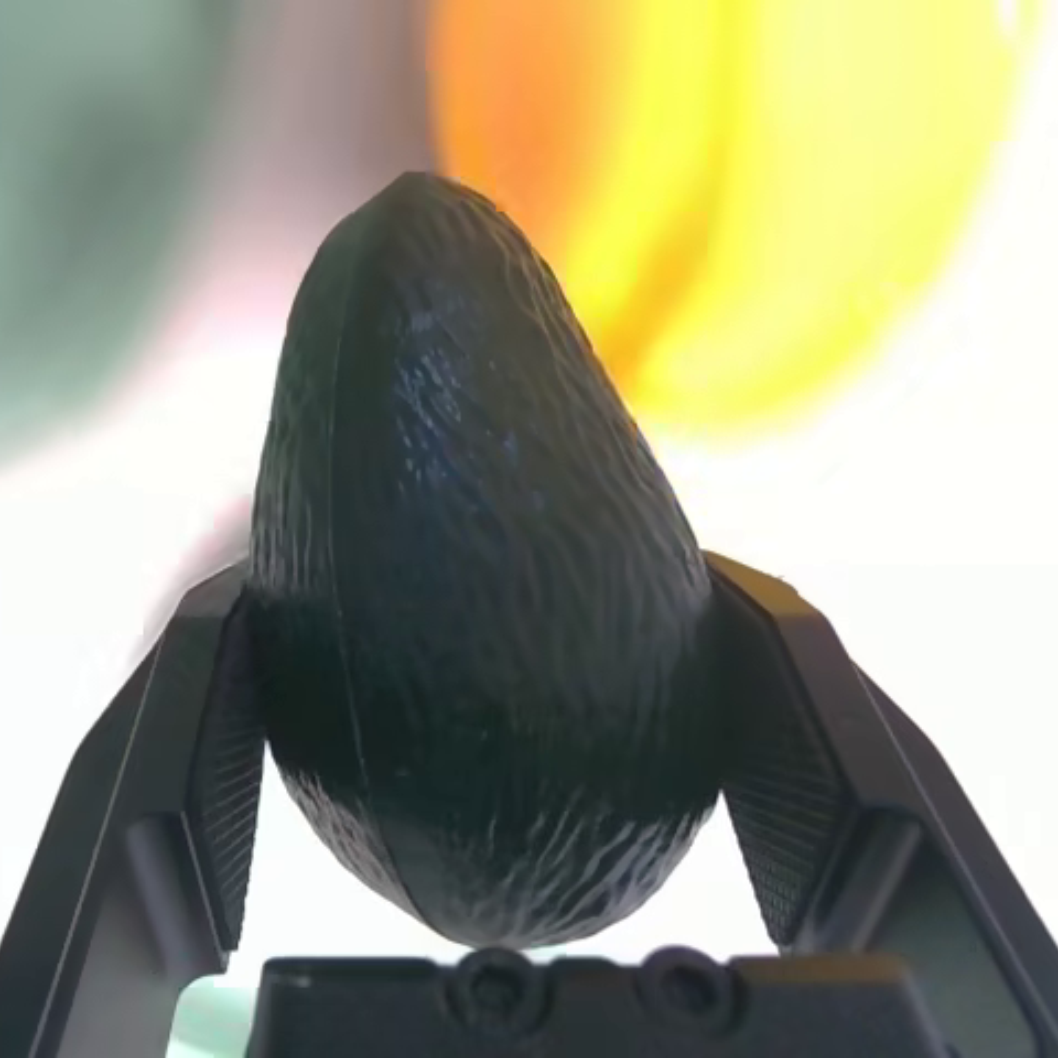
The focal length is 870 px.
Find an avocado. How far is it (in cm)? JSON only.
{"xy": [481, 605], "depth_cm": 9.5}
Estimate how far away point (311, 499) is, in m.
0.10
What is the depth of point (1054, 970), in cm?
7.4
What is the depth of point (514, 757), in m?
0.10
